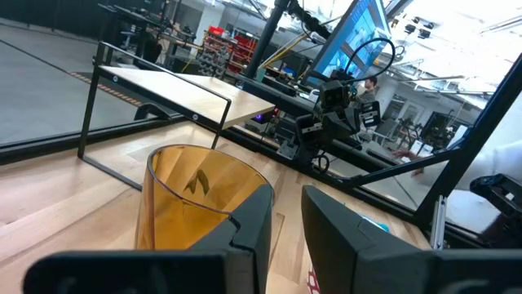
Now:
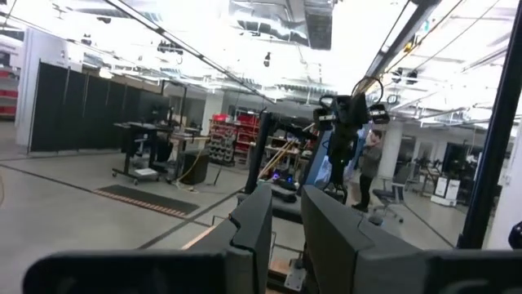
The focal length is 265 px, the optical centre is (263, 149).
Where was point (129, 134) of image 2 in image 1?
[114, 21]
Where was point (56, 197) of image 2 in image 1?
[26, 68]
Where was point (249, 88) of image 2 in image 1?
[254, 5]
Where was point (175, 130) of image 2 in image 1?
[167, 30]
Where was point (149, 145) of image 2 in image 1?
[136, 42]
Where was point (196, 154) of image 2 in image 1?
[186, 61]
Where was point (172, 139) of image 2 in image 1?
[162, 39]
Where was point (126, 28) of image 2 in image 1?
out of view
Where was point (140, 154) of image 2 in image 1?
[125, 49]
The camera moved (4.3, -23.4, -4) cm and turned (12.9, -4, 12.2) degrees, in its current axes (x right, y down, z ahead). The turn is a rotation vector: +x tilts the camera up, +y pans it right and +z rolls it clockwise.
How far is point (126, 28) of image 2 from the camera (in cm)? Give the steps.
Match in image 1: out of view, so can't triangulate
Depth by eye ~ 492.3 cm
